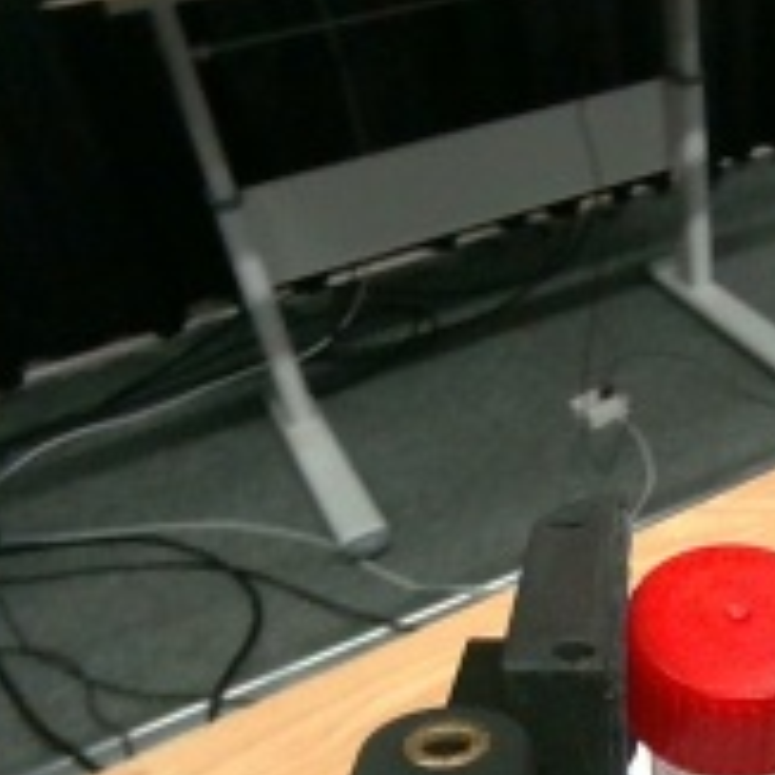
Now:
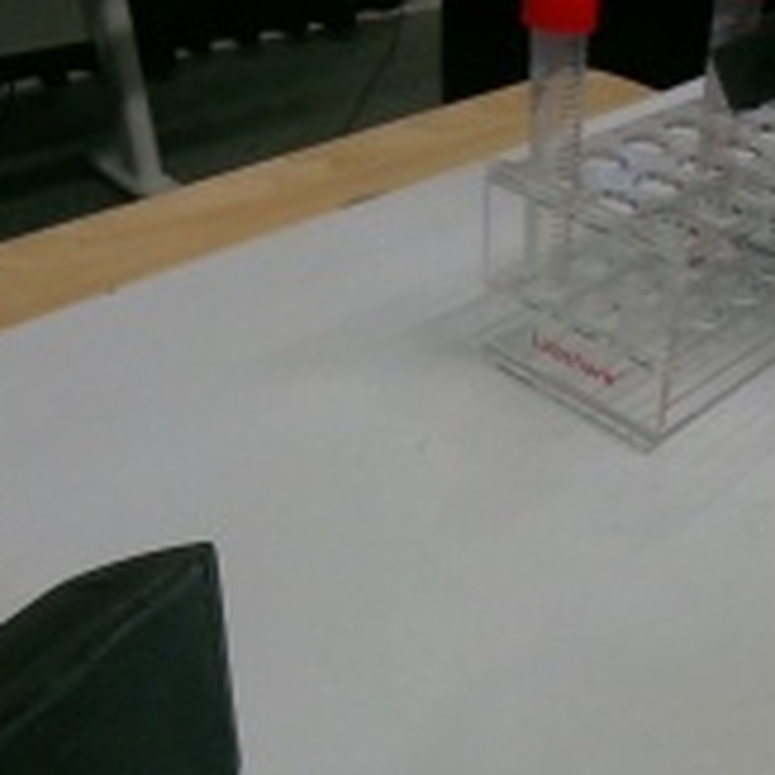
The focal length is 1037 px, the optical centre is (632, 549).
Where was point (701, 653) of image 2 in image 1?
out of view
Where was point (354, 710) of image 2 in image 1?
out of view
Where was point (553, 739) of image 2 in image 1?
out of view
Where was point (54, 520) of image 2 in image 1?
out of view
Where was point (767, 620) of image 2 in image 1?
out of view
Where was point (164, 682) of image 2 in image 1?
on the gripper
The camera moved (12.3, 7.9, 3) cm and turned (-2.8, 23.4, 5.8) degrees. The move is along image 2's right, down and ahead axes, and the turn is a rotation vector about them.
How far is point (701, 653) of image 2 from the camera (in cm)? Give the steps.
In image 1: out of view, so can't triangulate
Depth by eye ≈ 28.6 cm
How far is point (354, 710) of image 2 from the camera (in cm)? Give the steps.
In image 1: out of view, so can't triangulate
Depth by eye ≈ 25.8 cm
